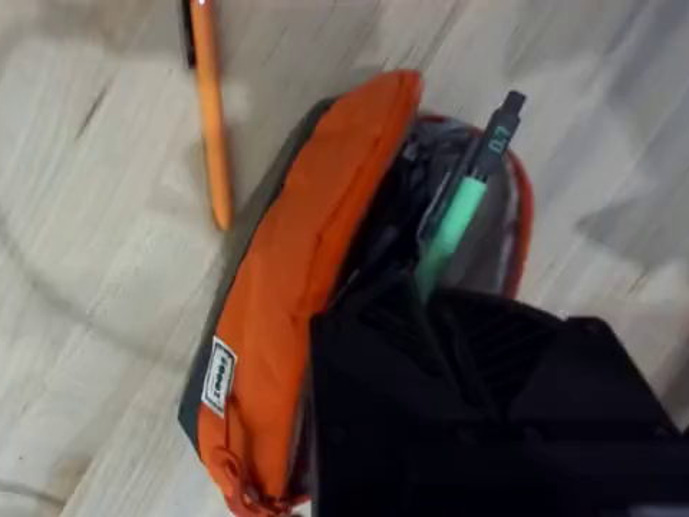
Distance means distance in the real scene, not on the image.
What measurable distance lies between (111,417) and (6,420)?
56 millimetres

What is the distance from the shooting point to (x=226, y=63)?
0.264m

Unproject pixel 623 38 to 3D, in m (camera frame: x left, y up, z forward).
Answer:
(-0.160, 0.127, 0.317)

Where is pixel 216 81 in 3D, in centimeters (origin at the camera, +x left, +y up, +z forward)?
(6.5, 8.9, 25.9)

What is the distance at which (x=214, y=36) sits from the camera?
0.852 ft

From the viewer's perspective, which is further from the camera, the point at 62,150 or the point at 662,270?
the point at 662,270

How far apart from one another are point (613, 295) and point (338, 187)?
9.22 inches

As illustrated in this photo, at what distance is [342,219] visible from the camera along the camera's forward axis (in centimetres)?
21.0

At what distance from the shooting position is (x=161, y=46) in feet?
0.834

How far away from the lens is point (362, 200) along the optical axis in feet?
0.693

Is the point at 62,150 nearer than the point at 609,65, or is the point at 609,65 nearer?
the point at 62,150

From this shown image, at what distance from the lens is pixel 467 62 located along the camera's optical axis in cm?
29.7

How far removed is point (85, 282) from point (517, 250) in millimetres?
216

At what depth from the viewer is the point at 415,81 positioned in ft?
0.726

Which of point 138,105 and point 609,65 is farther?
point 609,65

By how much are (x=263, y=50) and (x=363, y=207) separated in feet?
0.374

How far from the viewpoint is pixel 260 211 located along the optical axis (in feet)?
0.940

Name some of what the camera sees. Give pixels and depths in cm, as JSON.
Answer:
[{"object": "orange pen", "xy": [210, 117], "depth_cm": 26.0}, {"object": "green pen", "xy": [460, 216], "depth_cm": 19.5}]
